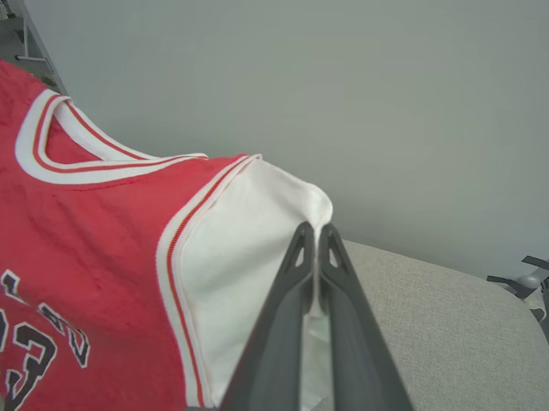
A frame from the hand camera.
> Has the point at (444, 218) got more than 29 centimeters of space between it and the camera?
yes
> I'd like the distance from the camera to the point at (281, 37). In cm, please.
43.7
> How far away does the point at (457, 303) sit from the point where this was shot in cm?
36.0
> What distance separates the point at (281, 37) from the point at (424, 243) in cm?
48.4
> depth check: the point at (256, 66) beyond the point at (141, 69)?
no
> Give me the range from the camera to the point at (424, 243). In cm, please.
57.3
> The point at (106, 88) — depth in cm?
69.9
